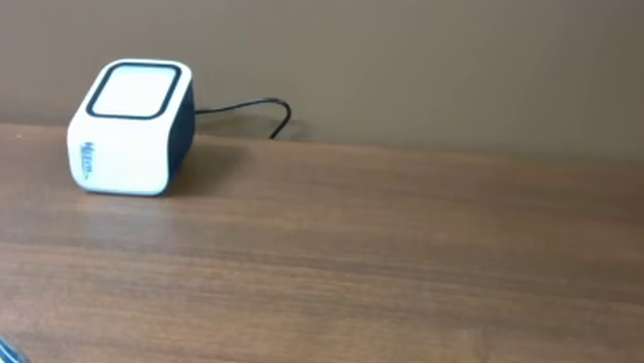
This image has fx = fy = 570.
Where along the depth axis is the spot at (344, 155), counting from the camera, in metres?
Somewhere near 0.588 m.

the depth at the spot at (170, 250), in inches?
16.8 in.

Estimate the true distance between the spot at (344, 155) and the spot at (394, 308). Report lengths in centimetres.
About 24.6 cm, straight-line.

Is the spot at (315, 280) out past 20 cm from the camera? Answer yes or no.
Yes

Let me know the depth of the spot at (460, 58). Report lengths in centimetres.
Depth: 57.4 cm.

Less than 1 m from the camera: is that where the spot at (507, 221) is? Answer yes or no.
Yes

